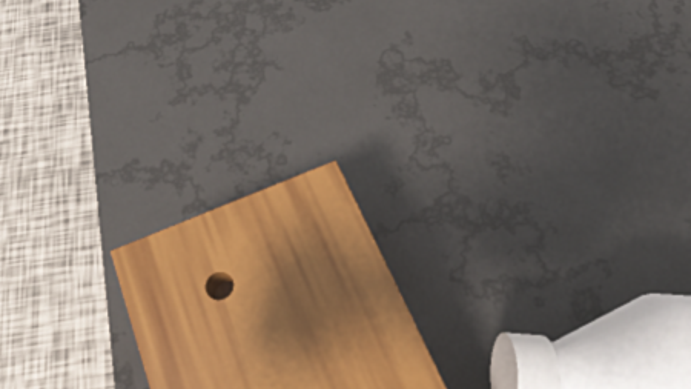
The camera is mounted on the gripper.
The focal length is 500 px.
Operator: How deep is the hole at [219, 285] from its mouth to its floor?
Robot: 0.6 inches
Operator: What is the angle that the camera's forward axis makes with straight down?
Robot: 23°
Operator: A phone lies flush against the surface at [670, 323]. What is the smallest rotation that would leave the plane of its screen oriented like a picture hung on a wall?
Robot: 41°
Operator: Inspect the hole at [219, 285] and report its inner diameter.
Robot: 0.4 inches
